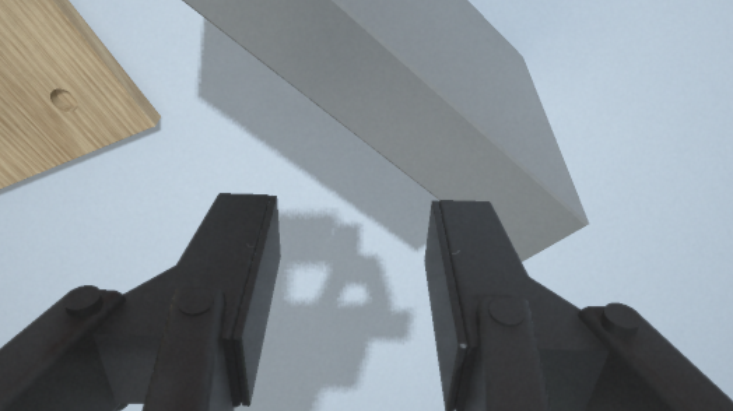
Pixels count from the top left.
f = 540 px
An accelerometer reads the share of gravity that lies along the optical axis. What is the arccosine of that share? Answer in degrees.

42°

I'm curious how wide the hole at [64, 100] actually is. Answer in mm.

12 mm

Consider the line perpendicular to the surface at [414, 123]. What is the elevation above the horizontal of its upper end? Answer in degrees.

90°

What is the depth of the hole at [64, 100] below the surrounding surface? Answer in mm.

5 mm

